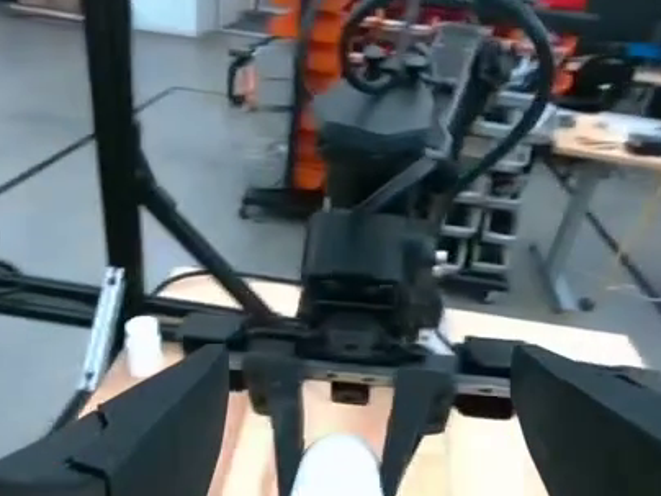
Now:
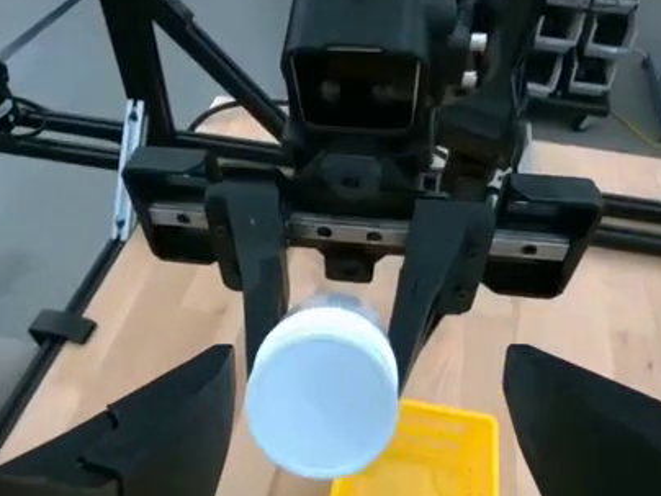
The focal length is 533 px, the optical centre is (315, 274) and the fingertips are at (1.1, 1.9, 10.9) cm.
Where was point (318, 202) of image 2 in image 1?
[323, 354]
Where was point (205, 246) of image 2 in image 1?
[237, 379]
